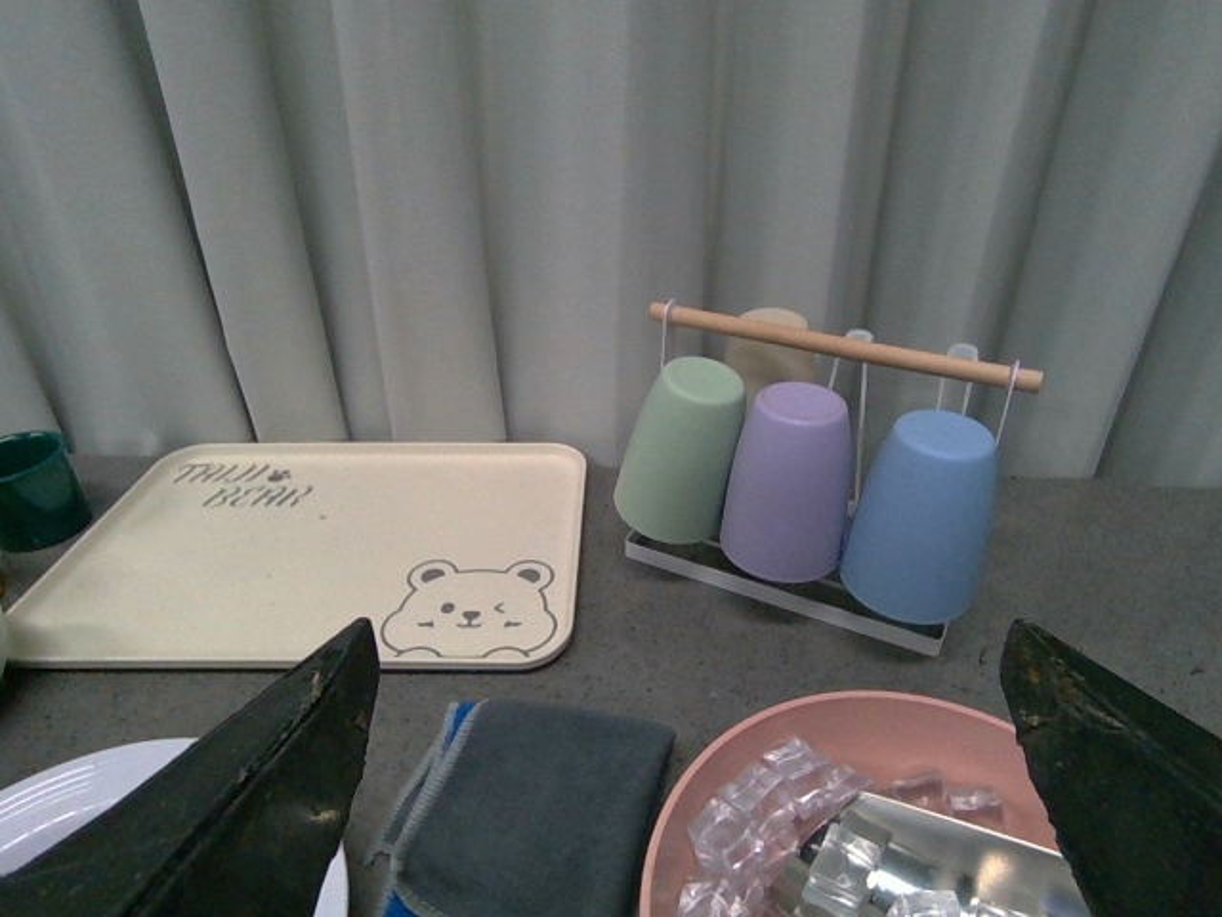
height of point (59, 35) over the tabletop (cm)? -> It's 34.6 cm up.
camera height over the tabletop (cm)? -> The camera is at 35.5 cm.
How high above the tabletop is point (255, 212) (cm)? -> It's 23.1 cm up.
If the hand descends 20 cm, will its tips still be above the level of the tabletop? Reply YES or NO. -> YES
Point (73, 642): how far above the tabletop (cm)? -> It's 0.0 cm up.
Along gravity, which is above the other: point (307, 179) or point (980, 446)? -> It's point (307, 179).
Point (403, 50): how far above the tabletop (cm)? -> It's 33.7 cm up.
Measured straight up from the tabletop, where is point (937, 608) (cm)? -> Its height is 6.5 cm.
